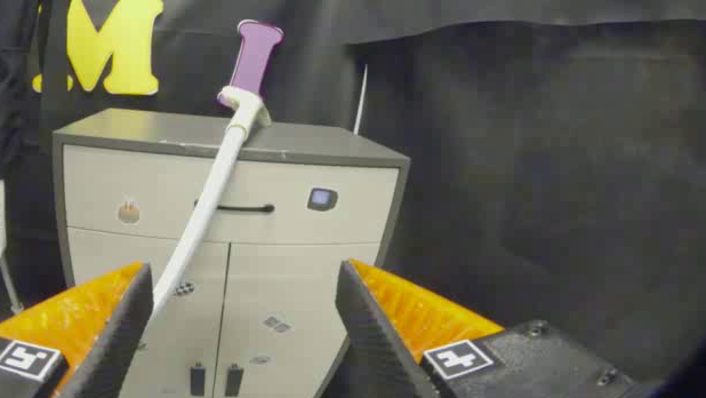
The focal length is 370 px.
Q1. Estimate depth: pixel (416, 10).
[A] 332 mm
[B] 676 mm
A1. B

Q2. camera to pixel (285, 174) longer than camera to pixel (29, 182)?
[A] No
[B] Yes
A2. A

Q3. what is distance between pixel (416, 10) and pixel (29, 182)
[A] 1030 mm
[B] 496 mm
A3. A

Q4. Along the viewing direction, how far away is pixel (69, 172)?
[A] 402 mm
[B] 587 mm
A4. A

